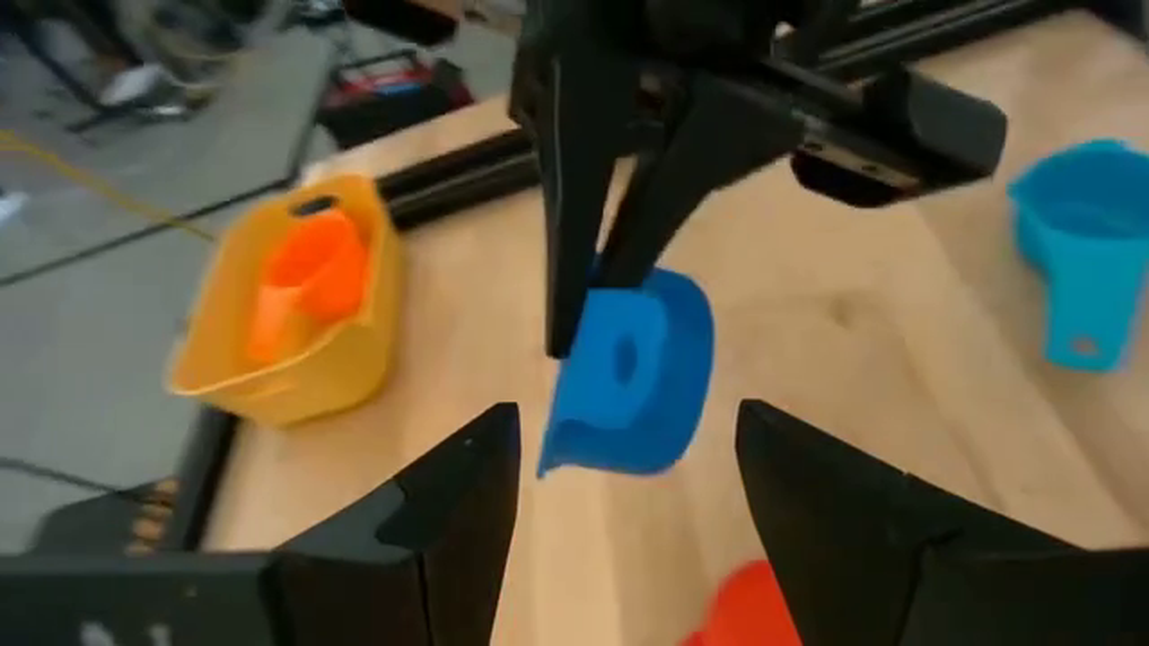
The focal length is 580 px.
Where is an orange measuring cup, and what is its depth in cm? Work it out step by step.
Location: (313, 275)
Edges: (253, 310), (363, 246)
Span in pixels = √((363 − 253)² + (310 − 246)²) = 127 px
Physical span ≈ 10.3 cm
Depth = focal length × physical span / span in pixels = 580 × 10.3 / 127 = 47.0 cm
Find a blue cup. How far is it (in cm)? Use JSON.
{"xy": [1079, 196], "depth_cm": 32.1}
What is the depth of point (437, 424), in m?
0.41
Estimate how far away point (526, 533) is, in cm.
33.9
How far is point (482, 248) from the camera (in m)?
0.50
